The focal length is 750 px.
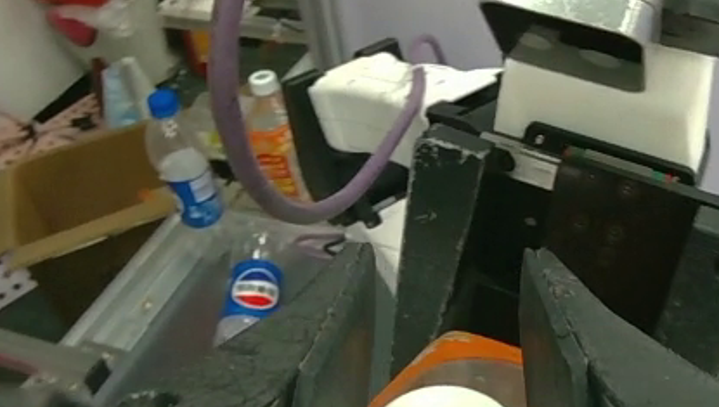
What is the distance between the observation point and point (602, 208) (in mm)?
193

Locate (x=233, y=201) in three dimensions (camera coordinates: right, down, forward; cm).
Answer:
(-16.7, -0.3, 105.9)

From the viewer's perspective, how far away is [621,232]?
0.630 ft

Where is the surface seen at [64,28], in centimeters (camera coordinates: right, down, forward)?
(-97.7, -59.1, 264.9)

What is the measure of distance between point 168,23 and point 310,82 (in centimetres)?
103.4

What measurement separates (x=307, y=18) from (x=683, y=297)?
2.003ft

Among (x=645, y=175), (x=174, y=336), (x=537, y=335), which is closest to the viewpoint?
(x=537, y=335)

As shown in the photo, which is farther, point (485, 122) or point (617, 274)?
point (485, 122)

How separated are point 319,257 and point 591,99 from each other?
2.483ft

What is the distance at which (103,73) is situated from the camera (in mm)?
2554

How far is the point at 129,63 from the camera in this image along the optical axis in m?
2.581

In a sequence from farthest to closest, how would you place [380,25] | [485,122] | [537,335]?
[380,25] > [485,122] > [537,335]

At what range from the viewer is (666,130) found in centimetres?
19.4

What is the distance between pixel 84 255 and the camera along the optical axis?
4.073 ft

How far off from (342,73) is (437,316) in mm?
334

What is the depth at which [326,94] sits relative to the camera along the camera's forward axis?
52.1cm

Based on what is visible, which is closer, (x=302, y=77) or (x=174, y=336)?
(x=302, y=77)

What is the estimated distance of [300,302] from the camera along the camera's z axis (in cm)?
11.6

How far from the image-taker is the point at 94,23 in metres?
2.578

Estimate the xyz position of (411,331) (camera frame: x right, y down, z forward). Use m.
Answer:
(0.016, 0.037, 0.219)

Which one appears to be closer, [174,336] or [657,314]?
[657,314]

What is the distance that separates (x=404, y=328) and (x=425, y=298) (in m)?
0.011

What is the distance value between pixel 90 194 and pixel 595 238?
1.418 meters
